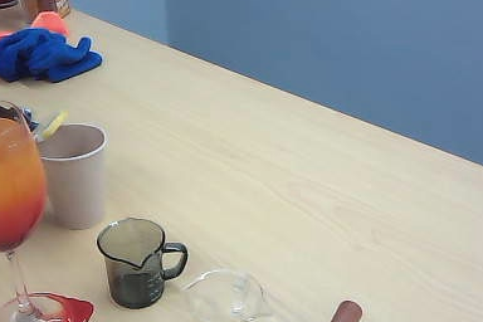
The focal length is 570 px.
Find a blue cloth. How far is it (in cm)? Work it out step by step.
Location: (42, 53)
Edge pixels: (44, 79), (45, 29)
Size in the image = √((45 − 44)² + (79 − 29)²) = 50 px
Actual size ≈ 7.8 cm
Distance from the camera = focal length × actual size / size in the image = 570 × 7.8 / 50 = 88.9 cm
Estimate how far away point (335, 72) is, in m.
1.945
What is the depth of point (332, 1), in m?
1.837
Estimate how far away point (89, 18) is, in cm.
117.3
